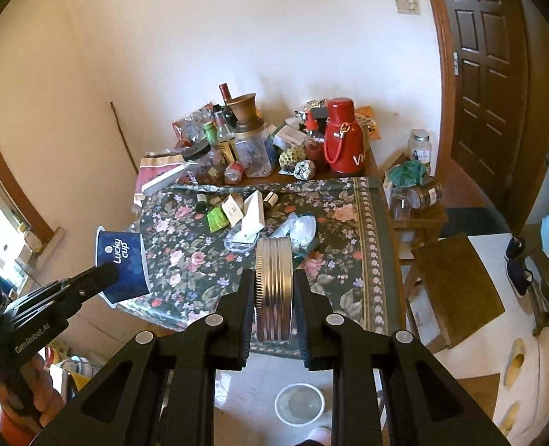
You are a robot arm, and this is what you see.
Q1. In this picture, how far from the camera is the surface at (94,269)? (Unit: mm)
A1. 131

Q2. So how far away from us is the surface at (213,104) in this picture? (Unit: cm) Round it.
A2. 83

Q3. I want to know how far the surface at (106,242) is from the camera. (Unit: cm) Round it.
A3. 16

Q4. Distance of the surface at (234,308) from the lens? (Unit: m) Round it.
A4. 0.09

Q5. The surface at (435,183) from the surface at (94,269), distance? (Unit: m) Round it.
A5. 0.95

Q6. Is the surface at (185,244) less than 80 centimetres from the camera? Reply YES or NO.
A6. YES.

